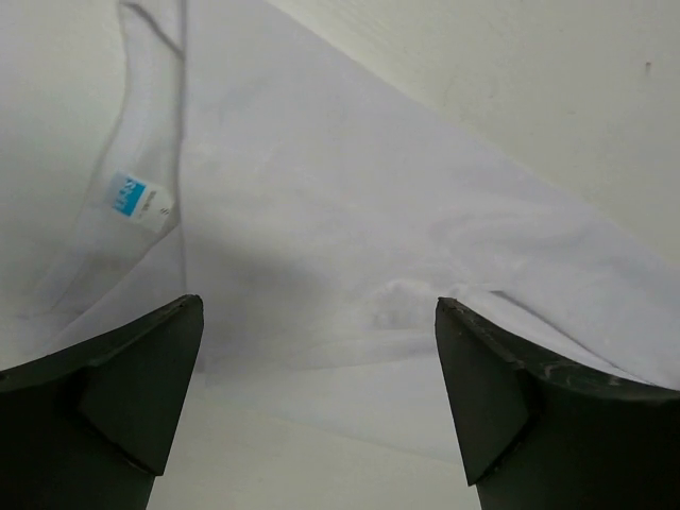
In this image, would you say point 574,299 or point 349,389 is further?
point 574,299

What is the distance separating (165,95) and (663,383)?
0.503 meters

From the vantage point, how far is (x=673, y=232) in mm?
359

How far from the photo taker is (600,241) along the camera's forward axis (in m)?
0.334

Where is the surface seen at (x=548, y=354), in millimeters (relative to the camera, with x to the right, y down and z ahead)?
(48, 21, 91)

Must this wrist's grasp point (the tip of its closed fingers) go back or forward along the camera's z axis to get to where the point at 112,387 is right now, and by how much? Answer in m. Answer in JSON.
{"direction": "back", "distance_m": 0.059}

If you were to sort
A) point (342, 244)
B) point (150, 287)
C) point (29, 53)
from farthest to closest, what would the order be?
point (342, 244) > point (150, 287) > point (29, 53)

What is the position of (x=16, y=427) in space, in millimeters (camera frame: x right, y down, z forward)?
(-49, 26, 64)

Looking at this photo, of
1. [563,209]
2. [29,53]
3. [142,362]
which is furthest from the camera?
[563,209]

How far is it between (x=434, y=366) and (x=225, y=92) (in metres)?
0.232

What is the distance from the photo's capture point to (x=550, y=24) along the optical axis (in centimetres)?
27.0

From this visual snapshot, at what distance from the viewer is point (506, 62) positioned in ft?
0.874

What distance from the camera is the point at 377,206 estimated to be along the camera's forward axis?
0.865ft

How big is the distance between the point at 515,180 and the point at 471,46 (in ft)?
0.310

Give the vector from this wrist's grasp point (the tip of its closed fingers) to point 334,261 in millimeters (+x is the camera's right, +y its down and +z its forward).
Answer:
(7, -15, 114)

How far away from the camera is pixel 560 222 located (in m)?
0.315

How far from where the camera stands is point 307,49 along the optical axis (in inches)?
8.93

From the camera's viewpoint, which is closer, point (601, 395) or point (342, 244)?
point (601, 395)

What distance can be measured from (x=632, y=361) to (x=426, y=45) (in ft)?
1.134

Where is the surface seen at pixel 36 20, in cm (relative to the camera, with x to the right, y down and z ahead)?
(-13.4, -10.8, 18.7)

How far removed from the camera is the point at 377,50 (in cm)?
23.9

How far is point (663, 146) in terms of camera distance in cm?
33.0

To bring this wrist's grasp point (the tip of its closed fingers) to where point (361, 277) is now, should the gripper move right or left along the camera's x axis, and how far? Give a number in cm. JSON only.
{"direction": "right", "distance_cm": 2.5}

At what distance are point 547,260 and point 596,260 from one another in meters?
0.052

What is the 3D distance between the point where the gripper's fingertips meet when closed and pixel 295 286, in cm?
11.1

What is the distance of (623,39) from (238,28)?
0.876 ft
